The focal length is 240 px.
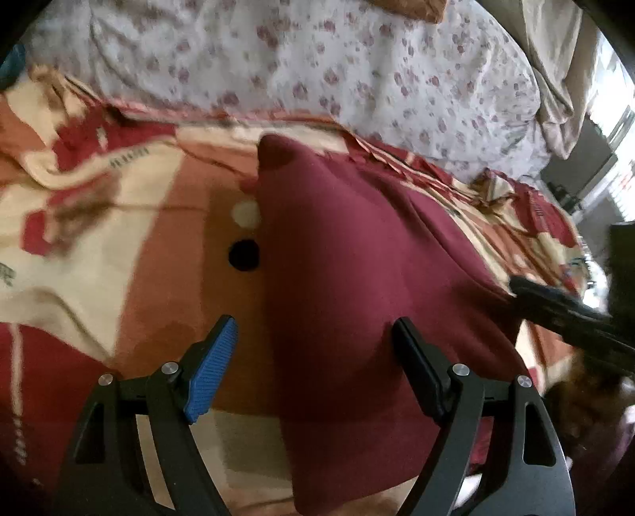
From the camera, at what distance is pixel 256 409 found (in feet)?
0.41

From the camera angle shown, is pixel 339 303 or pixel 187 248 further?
pixel 187 248

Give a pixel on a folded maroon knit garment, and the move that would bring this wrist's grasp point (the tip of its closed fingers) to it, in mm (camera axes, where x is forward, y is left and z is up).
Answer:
(357, 278), offset (-9, -22, 26)

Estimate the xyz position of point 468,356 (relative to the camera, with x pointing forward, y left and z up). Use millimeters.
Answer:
(119, -93, -58)

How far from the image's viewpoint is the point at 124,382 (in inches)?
2.40

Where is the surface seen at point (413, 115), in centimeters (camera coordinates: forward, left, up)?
(38.7, -19.2, 28.1)

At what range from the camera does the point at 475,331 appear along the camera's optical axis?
13.0 cm

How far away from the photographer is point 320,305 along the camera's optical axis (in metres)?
0.12

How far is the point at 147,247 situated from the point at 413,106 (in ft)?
1.59

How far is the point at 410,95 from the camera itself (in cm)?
36.9

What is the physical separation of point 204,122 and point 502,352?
43.0 cm

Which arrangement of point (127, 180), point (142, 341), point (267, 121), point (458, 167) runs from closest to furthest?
1. point (142, 341)
2. point (127, 180)
3. point (267, 121)
4. point (458, 167)

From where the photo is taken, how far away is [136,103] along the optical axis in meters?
0.24

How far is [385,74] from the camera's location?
337 mm

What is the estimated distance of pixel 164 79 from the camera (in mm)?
252

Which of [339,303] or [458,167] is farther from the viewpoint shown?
[458,167]

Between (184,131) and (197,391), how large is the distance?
347mm

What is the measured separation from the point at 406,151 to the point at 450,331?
14.94 inches
